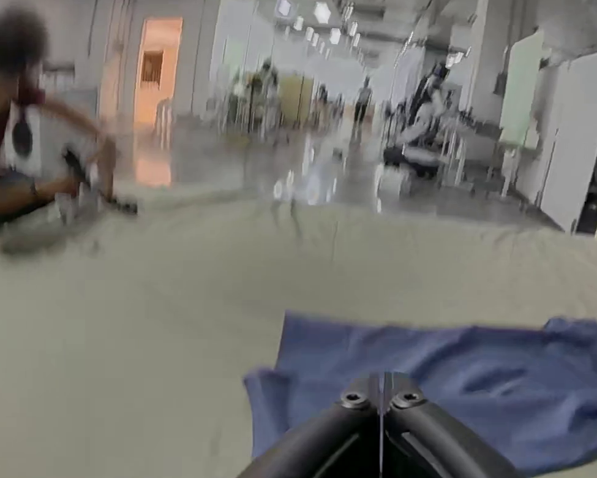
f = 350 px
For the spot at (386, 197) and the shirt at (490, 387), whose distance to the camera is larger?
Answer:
The spot at (386, 197).
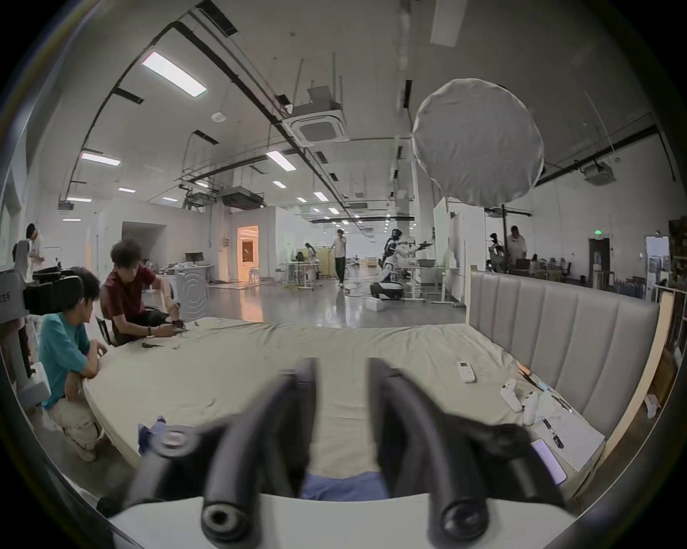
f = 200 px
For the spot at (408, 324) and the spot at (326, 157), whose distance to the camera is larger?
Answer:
The spot at (326, 157).
